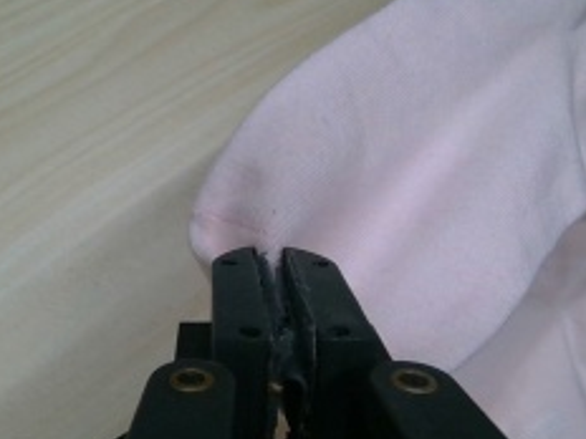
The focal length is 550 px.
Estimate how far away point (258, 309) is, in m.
0.09
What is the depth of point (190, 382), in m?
0.07
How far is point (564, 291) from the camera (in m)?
0.21
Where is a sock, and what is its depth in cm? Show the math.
Pixel: (418, 160)
Opposite edges: (338, 41), (544, 256)
Span in pixels = √((544 − 338)² + (256 − 41)²) = 298 px
Physical span ≈ 6.3 cm
Distance = focal length × physical span ÷ span in pixels = 550 × 6.3 ÷ 298 = 11.6 cm
